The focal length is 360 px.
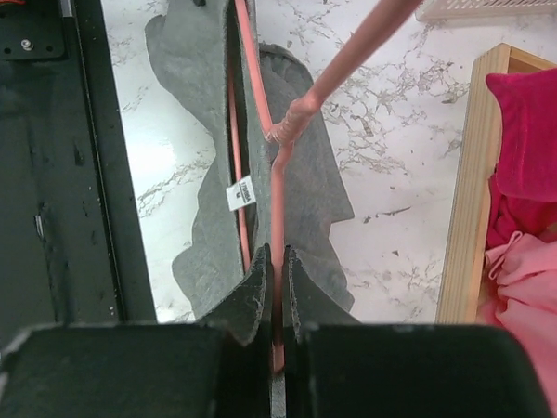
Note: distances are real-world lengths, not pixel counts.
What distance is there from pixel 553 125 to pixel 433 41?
1.048ft

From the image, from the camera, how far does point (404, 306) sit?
0.461m

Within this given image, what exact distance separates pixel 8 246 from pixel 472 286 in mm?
512

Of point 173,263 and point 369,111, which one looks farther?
point 369,111

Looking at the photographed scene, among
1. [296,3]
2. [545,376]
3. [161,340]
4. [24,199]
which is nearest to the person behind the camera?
[161,340]

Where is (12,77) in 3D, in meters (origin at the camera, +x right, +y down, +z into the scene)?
(-0.284, -0.140, 0.387)

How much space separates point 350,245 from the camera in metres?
0.454

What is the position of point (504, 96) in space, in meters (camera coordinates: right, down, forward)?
(0.173, -0.086, 0.271)

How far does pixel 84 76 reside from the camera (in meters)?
0.409

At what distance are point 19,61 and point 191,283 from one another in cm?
30.2

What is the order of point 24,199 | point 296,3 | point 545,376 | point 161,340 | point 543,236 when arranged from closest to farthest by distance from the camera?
1. point 161,340
2. point 545,376
3. point 24,199
4. point 543,236
5. point 296,3

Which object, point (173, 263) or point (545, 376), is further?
point (173, 263)

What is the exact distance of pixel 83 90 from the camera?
405mm

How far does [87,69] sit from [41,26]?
0.059 m

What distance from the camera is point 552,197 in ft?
0.887

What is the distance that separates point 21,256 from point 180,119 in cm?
22.0

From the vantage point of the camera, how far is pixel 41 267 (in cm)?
37.4

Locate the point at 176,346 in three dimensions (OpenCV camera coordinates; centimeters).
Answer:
(-0.9, 1.2, 3.3)

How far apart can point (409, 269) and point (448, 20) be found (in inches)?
14.51

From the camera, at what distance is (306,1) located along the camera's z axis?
1.561ft

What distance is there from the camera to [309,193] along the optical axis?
0.431m

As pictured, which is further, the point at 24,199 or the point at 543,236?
the point at 543,236

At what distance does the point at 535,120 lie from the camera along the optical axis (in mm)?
265
